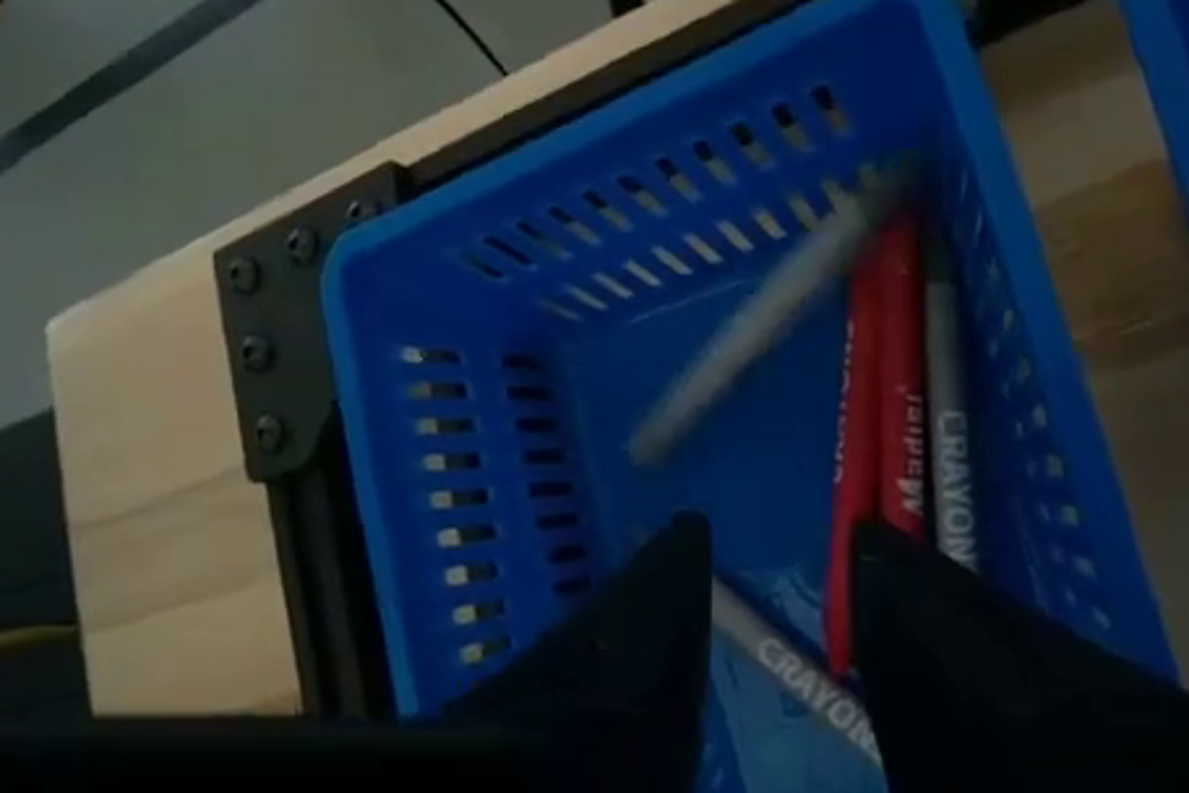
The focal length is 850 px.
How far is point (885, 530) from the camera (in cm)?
10.0
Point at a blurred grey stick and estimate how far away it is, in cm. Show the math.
Location: (765, 332)
Endpoints: (638, 463), (909, 158)
Apparent size = √((909 − 638)² + (463 − 158)²) = 408 px
True size ≈ 8.1 cm
Depth = focal length × true size ÷ apparent size = 850 × 8.1 ÷ 408 = 16.9 cm
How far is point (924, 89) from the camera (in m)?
0.125
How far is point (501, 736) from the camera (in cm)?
3.6
